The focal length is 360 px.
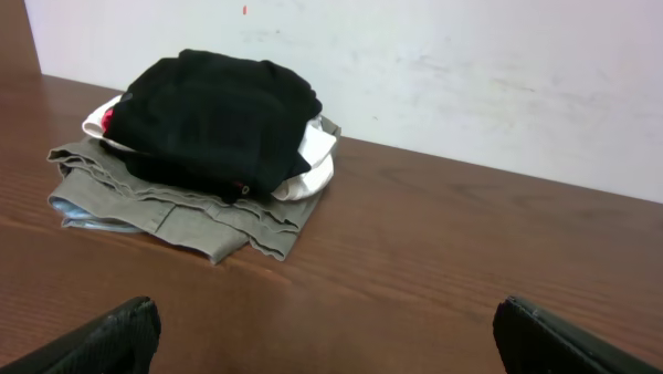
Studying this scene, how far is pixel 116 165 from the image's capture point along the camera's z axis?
348 millimetres

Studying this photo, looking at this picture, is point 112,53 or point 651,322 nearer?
point 651,322

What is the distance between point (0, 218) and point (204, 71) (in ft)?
0.786

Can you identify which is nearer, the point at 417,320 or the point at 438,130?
the point at 417,320

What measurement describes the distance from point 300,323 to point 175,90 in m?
0.259

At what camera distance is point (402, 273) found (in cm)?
35.6

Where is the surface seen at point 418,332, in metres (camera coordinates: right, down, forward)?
(0.072, 0.121, 0.298)

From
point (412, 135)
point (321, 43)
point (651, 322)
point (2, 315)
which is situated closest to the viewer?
point (2, 315)

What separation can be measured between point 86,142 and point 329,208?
264 mm

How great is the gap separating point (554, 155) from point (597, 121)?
7.7 centimetres

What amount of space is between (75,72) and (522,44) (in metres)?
0.713

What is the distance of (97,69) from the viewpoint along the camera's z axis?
596mm

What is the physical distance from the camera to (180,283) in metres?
0.296

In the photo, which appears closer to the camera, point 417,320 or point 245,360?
point 245,360

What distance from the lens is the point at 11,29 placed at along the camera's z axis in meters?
0.559

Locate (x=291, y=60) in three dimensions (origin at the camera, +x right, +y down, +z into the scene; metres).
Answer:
(-0.063, -0.196, 0.556)

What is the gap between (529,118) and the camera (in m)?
0.564

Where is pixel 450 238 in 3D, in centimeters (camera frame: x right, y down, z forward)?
(13.9, 6.0, 41.9)

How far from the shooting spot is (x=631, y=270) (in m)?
0.430

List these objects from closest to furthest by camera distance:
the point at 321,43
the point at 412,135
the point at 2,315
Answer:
the point at 2,315
the point at 321,43
the point at 412,135

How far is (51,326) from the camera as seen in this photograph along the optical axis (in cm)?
24.5

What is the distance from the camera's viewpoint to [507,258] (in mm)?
406

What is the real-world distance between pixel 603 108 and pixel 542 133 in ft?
0.296
